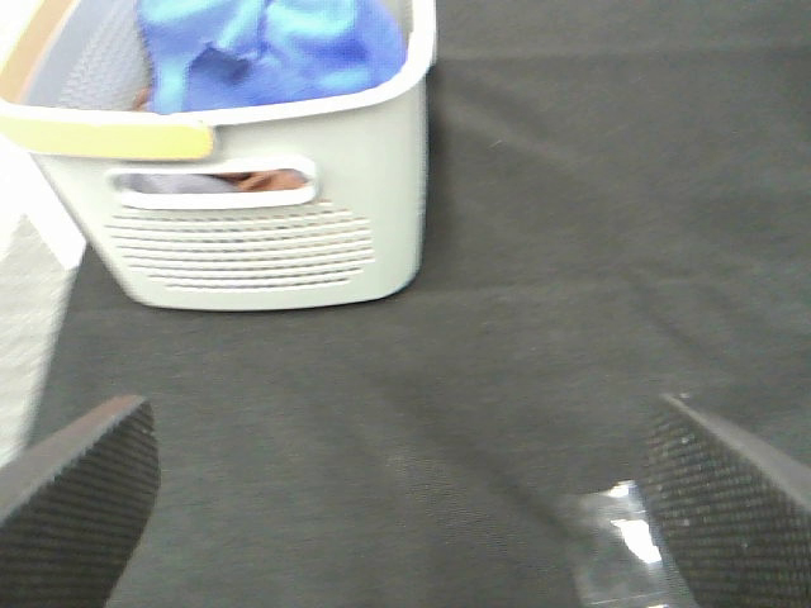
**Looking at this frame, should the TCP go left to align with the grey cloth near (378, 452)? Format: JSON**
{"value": true}

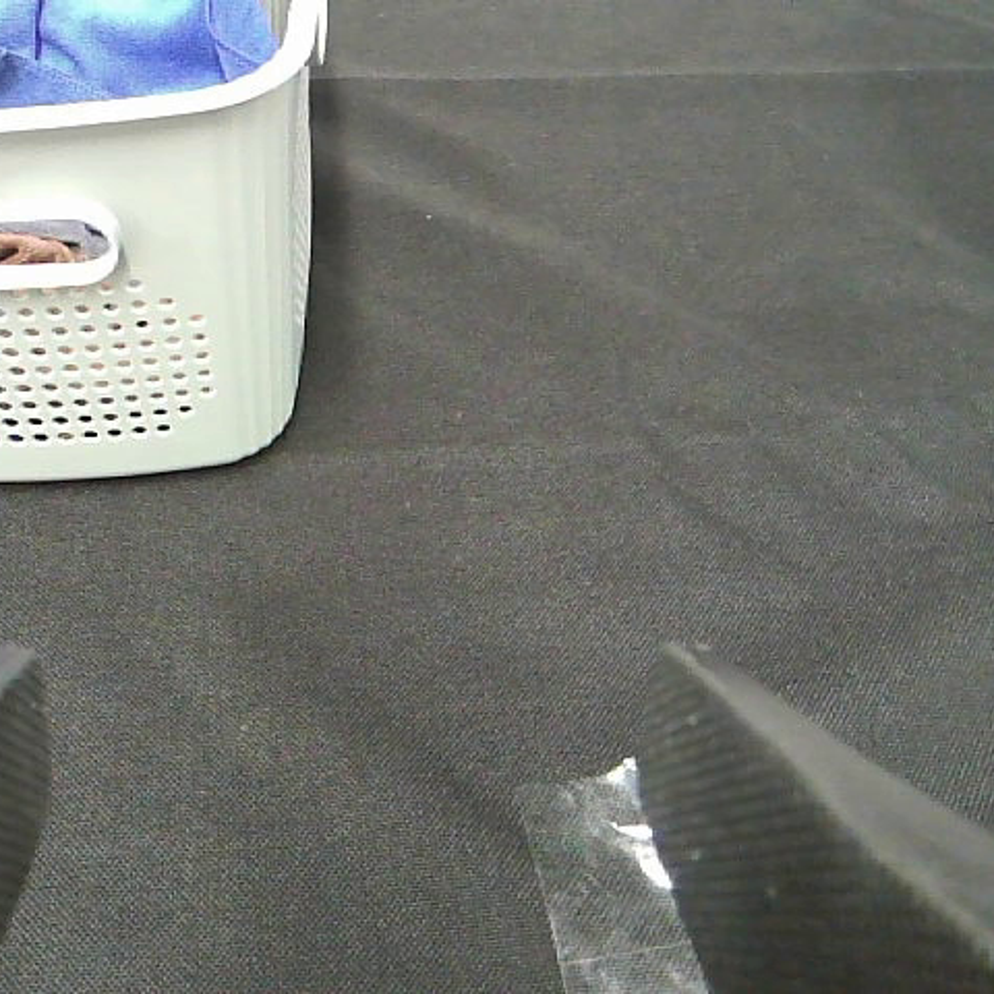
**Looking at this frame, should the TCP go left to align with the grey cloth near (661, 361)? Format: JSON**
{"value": false}

